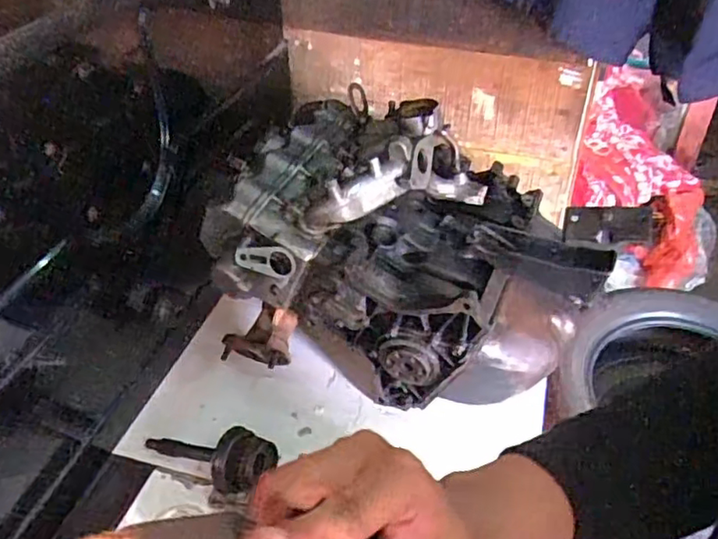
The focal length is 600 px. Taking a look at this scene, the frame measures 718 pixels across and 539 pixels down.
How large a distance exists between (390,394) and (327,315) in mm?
155

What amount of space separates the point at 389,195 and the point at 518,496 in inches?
19.09

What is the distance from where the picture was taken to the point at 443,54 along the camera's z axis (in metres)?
0.959

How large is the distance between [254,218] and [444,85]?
44.7 centimetres

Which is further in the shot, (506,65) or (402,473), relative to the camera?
(506,65)

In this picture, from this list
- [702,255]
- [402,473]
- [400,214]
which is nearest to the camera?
[402,473]

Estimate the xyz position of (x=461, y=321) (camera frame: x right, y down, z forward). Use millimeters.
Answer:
(121, 61, 704)

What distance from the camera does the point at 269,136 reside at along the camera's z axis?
2.768ft

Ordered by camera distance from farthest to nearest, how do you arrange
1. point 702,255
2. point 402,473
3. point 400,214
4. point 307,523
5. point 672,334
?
point 702,255, point 672,334, point 400,214, point 402,473, point 307,523

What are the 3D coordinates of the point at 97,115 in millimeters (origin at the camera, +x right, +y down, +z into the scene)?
(-295, -175, 694)

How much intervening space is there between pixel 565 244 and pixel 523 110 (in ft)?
1.057

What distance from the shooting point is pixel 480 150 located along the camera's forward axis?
1048mm

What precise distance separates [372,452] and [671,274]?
5.891ft

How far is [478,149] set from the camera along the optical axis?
1.049 m

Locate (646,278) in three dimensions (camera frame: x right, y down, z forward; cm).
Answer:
(87.4, 2.8, 178.3)

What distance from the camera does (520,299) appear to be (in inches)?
31.14

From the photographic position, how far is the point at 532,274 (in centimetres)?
75.6

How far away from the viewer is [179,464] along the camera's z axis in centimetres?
82.8

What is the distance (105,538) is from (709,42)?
88.1 centimetres

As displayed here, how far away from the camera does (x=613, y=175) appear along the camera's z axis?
179.2 centimetres

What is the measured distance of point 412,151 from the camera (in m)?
0.742

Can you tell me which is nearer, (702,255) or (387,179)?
(387,179)

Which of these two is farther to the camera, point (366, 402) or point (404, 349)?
point (366, 402)
